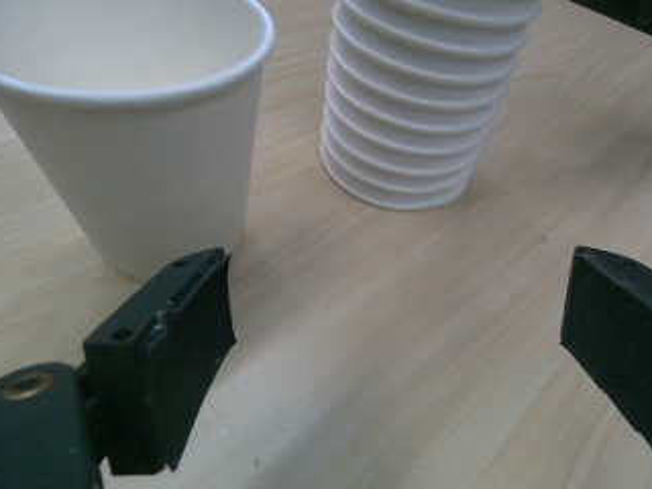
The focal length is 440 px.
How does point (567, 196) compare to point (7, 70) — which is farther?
point (567, 196)

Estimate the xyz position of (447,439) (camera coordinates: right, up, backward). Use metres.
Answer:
(0.043, -0.069, -0.153)

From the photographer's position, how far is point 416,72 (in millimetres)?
172

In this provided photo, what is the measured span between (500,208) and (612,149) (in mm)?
122

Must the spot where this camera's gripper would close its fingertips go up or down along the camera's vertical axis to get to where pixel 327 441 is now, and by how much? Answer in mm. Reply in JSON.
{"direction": "down", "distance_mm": 59}

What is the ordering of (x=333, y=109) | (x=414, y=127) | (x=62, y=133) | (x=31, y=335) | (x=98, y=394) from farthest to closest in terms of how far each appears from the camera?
(x=333, y=109), (x=414, y=127), (x=31, y=335), (x=62, y=133), (x=98, y=394)

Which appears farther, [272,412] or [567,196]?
[567,196]

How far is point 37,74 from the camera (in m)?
0.156

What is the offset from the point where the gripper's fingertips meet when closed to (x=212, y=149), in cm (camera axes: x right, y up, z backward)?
(-5.1, 3.6, -2.4)

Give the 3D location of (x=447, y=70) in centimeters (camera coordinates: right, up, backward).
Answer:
(4.8, 6.9, -17.1)

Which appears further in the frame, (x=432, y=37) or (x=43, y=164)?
(x=432, y=37)

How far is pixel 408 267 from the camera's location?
20.3 centimetres

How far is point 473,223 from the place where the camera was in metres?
0.227

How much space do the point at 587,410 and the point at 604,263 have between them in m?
0.120

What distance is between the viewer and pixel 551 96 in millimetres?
331

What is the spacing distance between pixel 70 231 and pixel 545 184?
0.250 m

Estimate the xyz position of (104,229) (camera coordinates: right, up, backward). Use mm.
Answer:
(-76, 5, -157)

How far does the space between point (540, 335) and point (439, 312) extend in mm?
45

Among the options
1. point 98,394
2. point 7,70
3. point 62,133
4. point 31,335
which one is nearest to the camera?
point 98,394

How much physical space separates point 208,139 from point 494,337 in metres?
0.136

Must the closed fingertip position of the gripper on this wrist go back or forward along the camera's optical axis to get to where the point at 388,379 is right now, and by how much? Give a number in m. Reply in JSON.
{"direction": "forward", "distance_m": 0.053}

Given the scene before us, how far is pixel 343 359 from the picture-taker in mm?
170

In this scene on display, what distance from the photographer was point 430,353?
17.4 centimetres

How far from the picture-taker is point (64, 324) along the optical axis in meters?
0.169

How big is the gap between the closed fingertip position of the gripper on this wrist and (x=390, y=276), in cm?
8.7

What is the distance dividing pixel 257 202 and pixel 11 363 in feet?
0.380

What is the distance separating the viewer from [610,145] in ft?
0.960
